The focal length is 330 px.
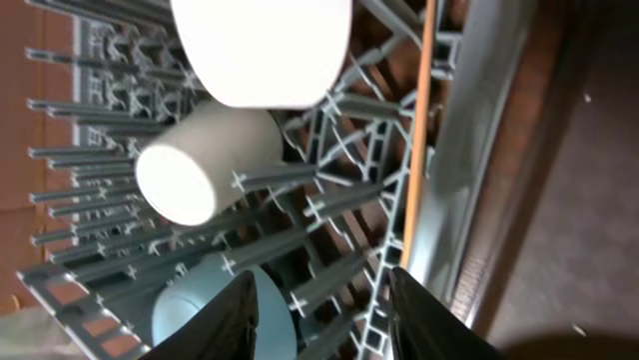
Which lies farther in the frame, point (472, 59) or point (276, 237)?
point (276, 237)

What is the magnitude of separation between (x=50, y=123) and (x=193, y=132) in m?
0.526

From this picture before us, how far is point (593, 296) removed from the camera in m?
0.175

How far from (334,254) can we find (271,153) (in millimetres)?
93

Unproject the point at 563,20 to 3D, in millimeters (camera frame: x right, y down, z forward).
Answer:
(131, -84, 170)

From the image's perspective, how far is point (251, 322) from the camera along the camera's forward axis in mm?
87

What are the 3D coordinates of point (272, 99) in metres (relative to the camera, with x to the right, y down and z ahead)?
(-0.024, -0.042, 0.171)

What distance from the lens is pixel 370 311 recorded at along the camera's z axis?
0.758 feet

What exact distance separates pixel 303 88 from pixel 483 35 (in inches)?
3.36

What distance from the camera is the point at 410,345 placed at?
0.249 ft

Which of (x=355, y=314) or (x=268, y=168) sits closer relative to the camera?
(x=268, y=168)

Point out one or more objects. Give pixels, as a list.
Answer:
- chopstick [419, 140]

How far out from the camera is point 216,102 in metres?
0.233

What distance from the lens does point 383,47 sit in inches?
8.45

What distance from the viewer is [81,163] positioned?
1.142 feet

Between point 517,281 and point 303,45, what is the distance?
0.182 metres

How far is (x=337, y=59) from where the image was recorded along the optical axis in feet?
0.491

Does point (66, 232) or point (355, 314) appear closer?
point (355, 314)
